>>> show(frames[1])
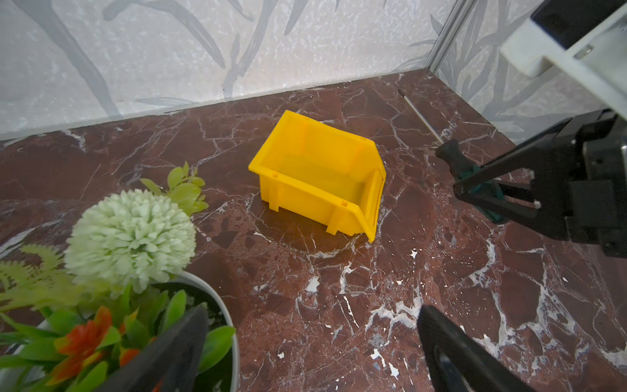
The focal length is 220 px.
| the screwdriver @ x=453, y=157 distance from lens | 21.6cm |
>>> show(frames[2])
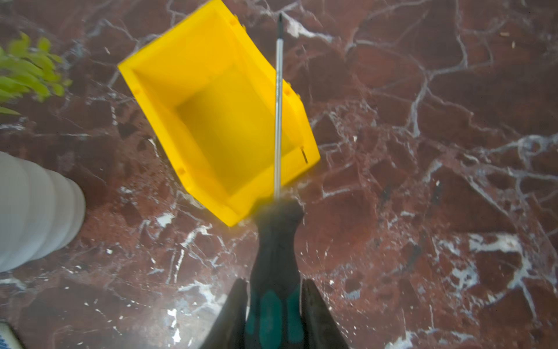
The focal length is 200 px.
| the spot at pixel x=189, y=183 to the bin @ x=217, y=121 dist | 11.4cm |
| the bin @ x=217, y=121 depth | 25.5cm |
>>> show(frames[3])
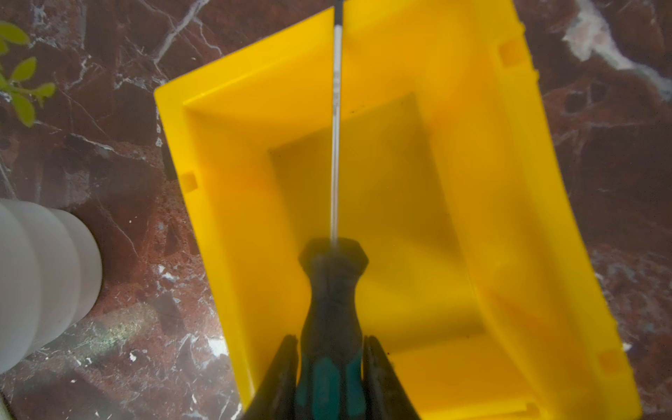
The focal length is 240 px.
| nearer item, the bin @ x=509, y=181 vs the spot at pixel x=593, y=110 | the bin @ x=509, y=181 |
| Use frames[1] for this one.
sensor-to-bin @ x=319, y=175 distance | 37.1cm |
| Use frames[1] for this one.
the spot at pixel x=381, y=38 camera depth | 54.9cm |
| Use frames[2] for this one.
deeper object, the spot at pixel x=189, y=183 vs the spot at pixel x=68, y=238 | the spot at pixel x=68, y=238 |
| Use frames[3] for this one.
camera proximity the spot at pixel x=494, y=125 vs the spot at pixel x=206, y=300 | the spot at pixel x=494, y=125 |
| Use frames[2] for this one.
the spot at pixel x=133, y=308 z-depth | 23.0cm |
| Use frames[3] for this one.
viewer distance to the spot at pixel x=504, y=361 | 12.2cm |
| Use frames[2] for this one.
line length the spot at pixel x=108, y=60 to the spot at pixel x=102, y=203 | 19.8cm |
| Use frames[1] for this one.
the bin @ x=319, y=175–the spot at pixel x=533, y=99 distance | 56.3cm |
